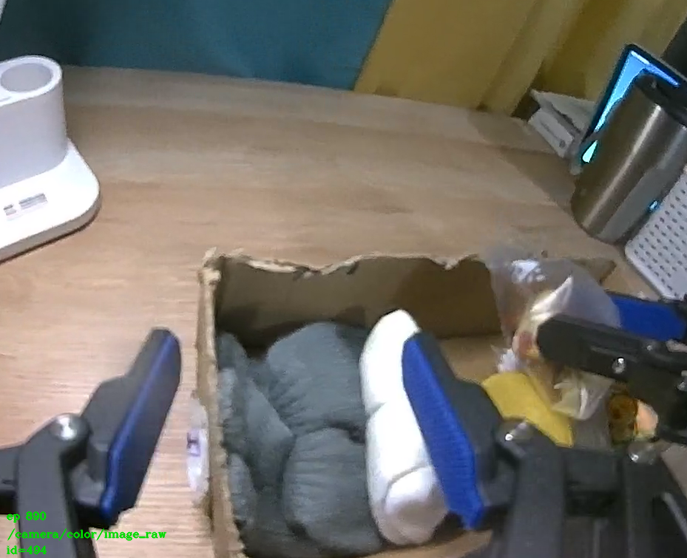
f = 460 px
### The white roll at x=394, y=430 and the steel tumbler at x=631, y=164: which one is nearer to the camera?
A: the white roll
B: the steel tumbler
A: the white roll

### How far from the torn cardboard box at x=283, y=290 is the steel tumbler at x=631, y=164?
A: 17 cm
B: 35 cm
B: 35 cm

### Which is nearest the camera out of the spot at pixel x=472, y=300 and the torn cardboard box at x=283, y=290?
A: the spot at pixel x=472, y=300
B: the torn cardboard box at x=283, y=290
B: the torn cardboard box at x=283, y=290

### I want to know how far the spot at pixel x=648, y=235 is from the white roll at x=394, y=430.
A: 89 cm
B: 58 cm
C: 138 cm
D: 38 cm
D: 38 cm

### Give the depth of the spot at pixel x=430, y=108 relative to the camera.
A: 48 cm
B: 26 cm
A: 48 cm

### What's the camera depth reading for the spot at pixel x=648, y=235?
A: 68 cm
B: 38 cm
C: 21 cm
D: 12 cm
B: 38 cm

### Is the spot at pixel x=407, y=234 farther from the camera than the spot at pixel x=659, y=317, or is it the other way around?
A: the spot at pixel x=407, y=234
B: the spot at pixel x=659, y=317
A: the spot at pixel x=407, y=234

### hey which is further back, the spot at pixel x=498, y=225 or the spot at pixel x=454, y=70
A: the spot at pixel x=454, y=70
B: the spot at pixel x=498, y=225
A: the spot at pixel x=454, y=70

